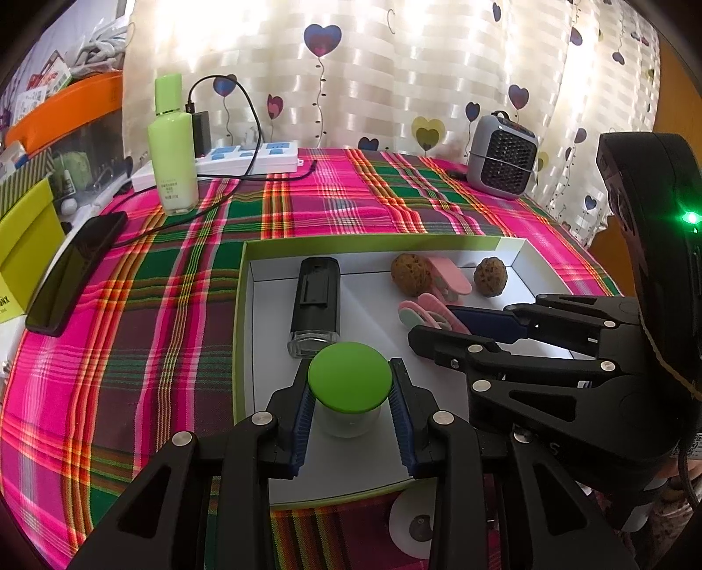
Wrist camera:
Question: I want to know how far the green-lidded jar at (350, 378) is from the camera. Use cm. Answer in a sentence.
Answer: It's roughly 10 cm from the lens.

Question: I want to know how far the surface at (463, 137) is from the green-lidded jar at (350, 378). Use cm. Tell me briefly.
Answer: Close to 57 cm.

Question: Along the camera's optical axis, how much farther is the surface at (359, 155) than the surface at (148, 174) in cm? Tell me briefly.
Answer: 14 cm behind.

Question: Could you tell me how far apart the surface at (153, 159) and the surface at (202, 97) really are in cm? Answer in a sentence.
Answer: It comes to 28 cm.

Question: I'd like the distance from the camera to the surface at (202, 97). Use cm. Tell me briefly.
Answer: Roughly 33 cm from the viewpoint.

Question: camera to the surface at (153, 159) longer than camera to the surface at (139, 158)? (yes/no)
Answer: No

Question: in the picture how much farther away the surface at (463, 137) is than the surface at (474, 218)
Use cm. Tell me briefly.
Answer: Something like 17 cm.

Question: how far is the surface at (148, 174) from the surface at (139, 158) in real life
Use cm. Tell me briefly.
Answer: 15 cm or so.

